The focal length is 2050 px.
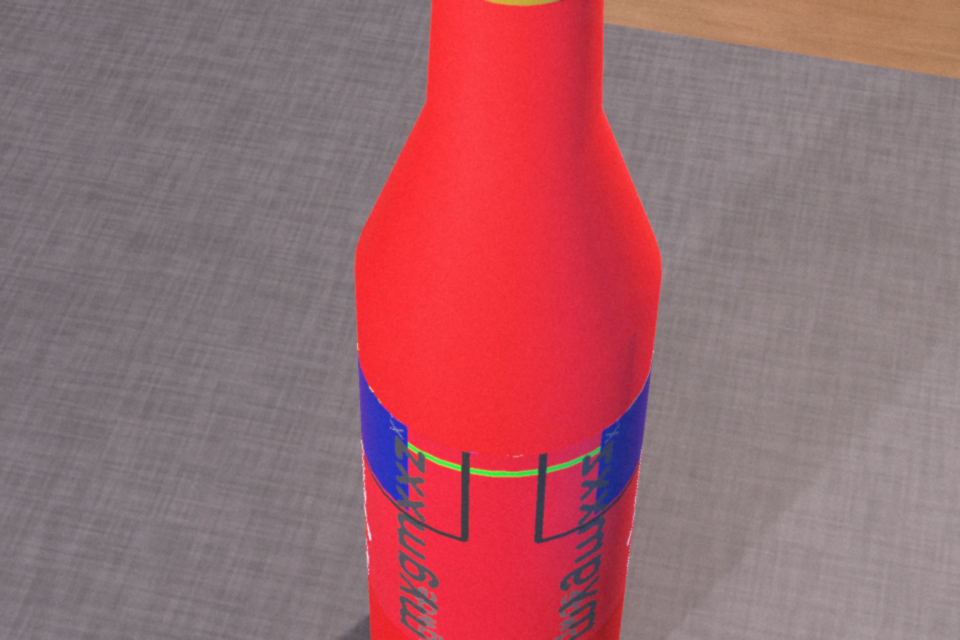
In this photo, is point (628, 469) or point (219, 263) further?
point (219, 263)

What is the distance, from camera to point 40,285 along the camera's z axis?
0.583m

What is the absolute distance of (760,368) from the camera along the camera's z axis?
566 mm

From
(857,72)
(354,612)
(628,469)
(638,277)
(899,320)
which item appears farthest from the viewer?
(857,72)

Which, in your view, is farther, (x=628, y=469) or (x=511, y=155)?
(x=628, y=469)

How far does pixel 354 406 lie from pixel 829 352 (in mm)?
133

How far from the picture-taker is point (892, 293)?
58.6cm

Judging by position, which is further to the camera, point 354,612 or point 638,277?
point 354,612

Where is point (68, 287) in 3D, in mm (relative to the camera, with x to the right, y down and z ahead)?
(-117, -9, 582)

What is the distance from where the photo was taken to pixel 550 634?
1.467 feet

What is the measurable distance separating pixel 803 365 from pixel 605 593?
5.48 inches

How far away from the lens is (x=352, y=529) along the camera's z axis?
0.527m

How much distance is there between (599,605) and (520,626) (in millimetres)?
21

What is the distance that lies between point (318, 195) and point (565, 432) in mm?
230

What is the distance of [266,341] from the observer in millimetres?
570

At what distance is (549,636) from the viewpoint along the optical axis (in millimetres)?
448

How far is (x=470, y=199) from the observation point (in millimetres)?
365

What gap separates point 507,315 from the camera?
1.227 feet

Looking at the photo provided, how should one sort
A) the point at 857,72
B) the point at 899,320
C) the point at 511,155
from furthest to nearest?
the point at 857,72
the point at 899,320
the point at 511,155

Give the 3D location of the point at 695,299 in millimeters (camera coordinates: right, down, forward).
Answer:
(61, -6, 583)

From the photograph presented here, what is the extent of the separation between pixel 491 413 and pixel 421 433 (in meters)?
0.019

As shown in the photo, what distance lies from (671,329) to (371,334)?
0.639 feet

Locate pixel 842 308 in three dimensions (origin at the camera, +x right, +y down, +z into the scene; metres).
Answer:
(0.103, -0.003, 0.581)
